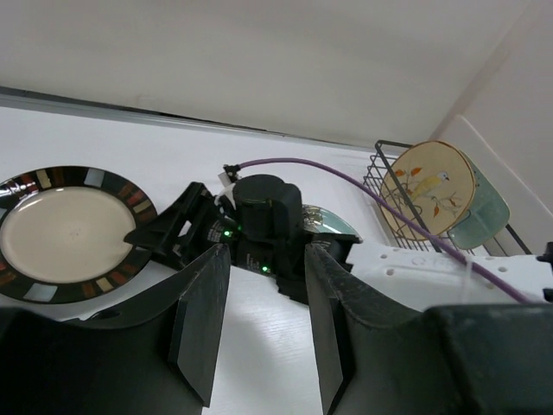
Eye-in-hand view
Prompt: Roughly how far is the spot at column 30, row 124 from the spot at column 250, row 301 in the actual scene?
Response: Roughly 0.461 m in a straight line.

Prompt: The spot at column 111, row 292 and the spot at column 250, row 301: which of them is farther from the lens?
Response: The farther one is the spot at column 250, row 301.

Prompt: What's the extra depth of the spot at column 355, row 47 beyond the spot at column 25, row 209?
Response: Just about 0.259 m.

Prompt: If you measured from the camera, would the spot at column 398, row 40 or the spot at column 58, row 247 be closer?
Response: It's the spot at column 58, row 247.

Prompt: quick q: the spot at column 30, row 124 under 0.7 m from the cam?
Response: Yes.

Prompt: If you measured straight from the spot at column 25, row 209 to the spot at column 398, row 40 with a ruler, what would you get?
Response: Looks like 0.746 m.

Prompt: Estimate the real-world distance between the spot at column 355, row 47 and the spot at column 111, row 292.
Response: Straight line: 0.642 m.

